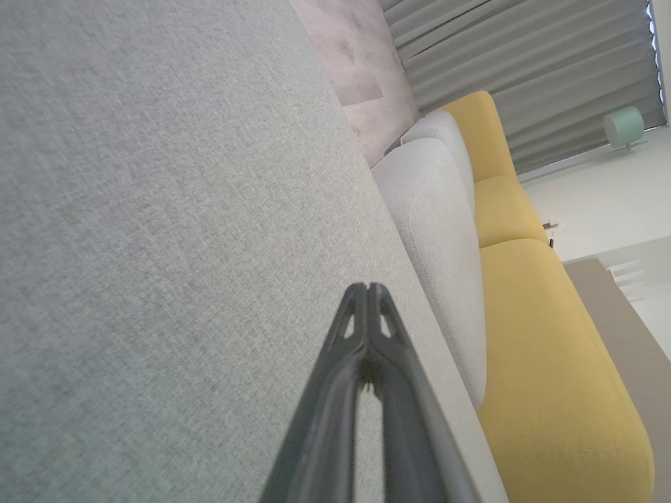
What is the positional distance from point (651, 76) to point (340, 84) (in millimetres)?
3047

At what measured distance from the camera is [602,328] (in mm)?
1237

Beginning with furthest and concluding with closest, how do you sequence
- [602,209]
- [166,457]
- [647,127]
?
1. [647,127]
2. [602,209]
3. [166,457]

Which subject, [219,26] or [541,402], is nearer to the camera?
[219,26]

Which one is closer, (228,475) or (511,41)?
(228,475)

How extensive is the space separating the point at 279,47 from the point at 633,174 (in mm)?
2956

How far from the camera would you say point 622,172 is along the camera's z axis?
2.364 metres

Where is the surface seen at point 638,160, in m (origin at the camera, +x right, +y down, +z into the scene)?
(2.334, -0.713, 2.406)

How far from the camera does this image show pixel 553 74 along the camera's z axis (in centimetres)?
290.6

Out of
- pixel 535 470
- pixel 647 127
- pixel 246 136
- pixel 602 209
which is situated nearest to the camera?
pixel 246 136

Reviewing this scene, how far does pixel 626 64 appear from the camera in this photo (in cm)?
270.1

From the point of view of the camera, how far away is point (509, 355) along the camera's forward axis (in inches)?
37.48

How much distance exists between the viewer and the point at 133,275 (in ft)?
0.430

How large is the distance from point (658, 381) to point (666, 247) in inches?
37.96

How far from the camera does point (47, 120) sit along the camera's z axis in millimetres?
123

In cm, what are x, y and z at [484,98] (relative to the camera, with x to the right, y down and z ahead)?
(116.9, -121.3, 262.5)

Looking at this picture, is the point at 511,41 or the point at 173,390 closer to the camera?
the point at 173,390

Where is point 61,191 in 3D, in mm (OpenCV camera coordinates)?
(-92, -20, 121)

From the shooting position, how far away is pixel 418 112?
127.83 inches

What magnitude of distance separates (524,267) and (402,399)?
147.4 cm

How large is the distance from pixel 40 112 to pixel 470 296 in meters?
0.862

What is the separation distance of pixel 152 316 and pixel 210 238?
0.046 m

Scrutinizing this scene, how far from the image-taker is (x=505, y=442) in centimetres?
74.4
